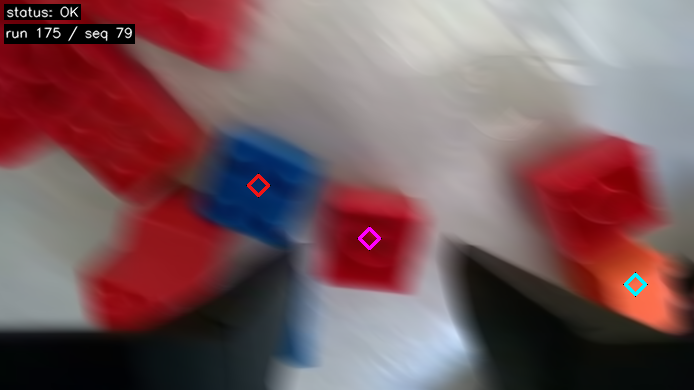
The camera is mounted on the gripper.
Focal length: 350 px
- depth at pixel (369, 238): 12 cm
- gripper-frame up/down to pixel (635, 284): 2 cm down
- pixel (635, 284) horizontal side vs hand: right
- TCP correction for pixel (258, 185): 4 cm left, 2 cm up
